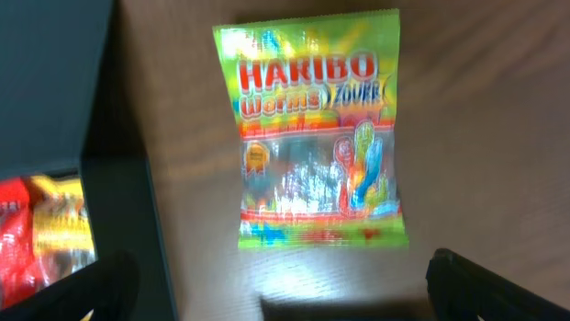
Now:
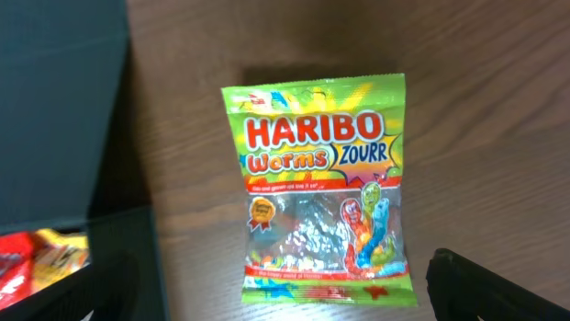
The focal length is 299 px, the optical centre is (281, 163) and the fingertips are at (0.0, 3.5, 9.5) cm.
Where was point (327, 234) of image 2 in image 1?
[320, 175]
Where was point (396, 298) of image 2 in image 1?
[388, 240]
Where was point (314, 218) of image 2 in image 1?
[307, 160]
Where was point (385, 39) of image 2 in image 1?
out of view
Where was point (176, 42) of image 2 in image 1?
out of view
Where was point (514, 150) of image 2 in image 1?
[509, 91]
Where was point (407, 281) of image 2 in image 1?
[400, 223]
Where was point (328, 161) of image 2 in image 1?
[321, 102]
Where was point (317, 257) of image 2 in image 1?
[310, 198]
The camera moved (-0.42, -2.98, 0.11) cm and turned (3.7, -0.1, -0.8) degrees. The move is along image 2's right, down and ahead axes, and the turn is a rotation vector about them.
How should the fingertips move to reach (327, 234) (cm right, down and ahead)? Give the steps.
In image 1: (320, 175)
Lens distortion: small
Corrected for the turn = (320, 175) rotated by (-3.7, 0.1, 0.8) degrees = (320, 195)
Parallax in y = 195 − 234 = -39 px
Pixels from centre = 195 − 163 = 32 px
Depth = (focal length × move down − pixels from centre × move ahead) / parallax = (299 × (-2.98) − 32 × 0.11) / (-39) = (-891.02 − 3.52) / (-39) = -894.54 / (-39) = 22.9 cm
Right of the camera = (x − centre x) × depth / focal length = (327 − 281) × 22.9 / 299 = 3.5 cm
Down from the camera = (y − centre y) × depth / focal length = (234 − 163) × 22.9 / 299 = 5.4 cm
Offset = (right, down, depth) − fingertips = (3.5, 5.4, 22.9) − (0.0, 3.5, 9.5) = (3.5, 1.9, 13.4) cm
Would the fingertips close on that exact spot? no
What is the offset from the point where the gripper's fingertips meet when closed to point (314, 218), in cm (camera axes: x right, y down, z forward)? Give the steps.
In image 1: (307, 160)
Lens distortion: small
Corrected for the turn = (307, 160) rotated by (-3.7, 0.1, 0.8) degrees = (307, 180)
Parallax in y = 180 − 218 = -38 px
Pixels from centre = 180 − 163 = 17 px
Depth = (focal length × move down − pixels from centre × move ahead) / parallax = (299 × (-2.98) − 17 × 0.11) / (-38) = (-891.02 − 1.87) / (-38) = -892.89 / (-38) = 23.5 cm
Right of the camera = (x − centre x) × depth / focal length = (314 − 281) × 23.5 / 299 = 2.6 cm
Down from the camera = (y − centre y) × depth / focal length = (218 − 163) × 23.5 / 299 = 4.3 cm
Offset = (right, down, depth) − fingertips = (2.6, 4.3, 23.5) − (0.0, 3.5, 9.5) = (2.6, 0.8, 14.0) cm
Would the fingertips close on that exact spot? no
